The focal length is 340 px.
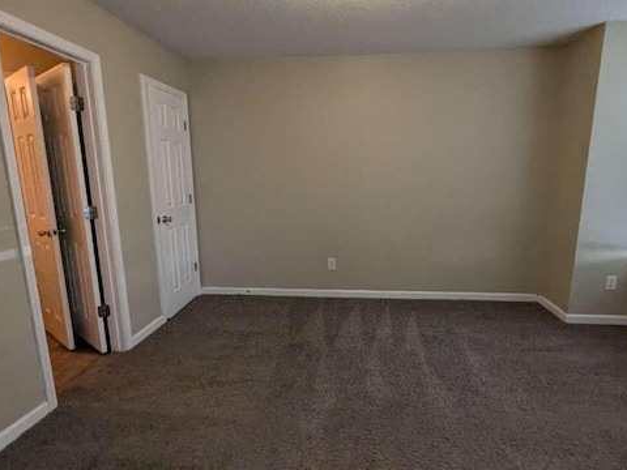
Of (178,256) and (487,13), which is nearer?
(487,13)

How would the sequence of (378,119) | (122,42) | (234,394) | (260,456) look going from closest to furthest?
(260,456)
(234,394)
(122,42)
(378,119)

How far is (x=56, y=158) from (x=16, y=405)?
1642 mm

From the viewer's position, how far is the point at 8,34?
1.84m

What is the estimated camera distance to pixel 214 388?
222cm

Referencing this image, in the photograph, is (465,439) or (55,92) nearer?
(465,439)

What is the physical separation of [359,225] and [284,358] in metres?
1.61

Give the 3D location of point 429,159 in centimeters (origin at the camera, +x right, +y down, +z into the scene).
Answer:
(116, -75, 332)

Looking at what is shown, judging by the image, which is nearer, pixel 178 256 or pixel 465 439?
pixel 465 439

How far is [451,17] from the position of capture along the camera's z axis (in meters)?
2.42

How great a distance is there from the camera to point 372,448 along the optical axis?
1.69 m

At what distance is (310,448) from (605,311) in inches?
113

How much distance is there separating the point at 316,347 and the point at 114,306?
1561mm

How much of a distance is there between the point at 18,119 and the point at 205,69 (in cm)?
162

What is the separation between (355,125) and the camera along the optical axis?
11.0ft

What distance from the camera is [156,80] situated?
298 centimetres

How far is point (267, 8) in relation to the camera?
7.61 ft

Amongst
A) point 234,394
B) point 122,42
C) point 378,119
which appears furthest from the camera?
point 378,119

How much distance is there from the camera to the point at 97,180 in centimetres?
244

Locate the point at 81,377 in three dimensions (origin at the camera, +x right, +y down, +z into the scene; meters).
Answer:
(-1.55, 0.96, 2.35)

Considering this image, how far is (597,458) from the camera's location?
1570 mm

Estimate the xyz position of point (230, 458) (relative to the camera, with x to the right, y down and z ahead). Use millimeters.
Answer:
(-398, 1089, 1669)

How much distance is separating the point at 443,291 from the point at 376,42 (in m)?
2.51
